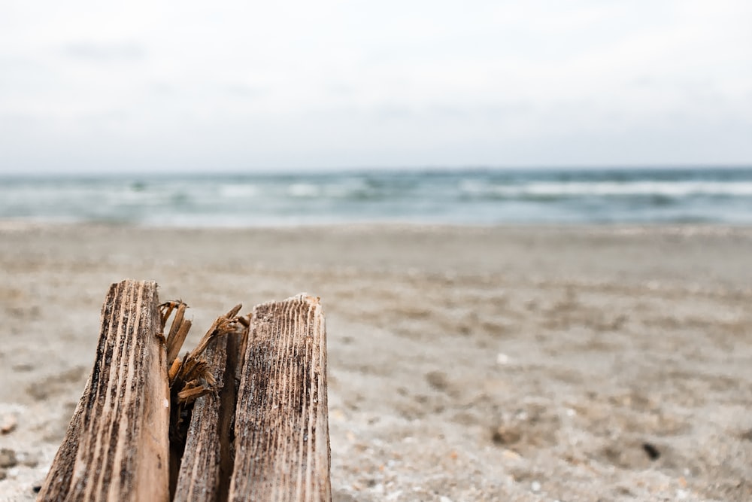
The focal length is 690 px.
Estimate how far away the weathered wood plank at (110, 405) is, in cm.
44.2
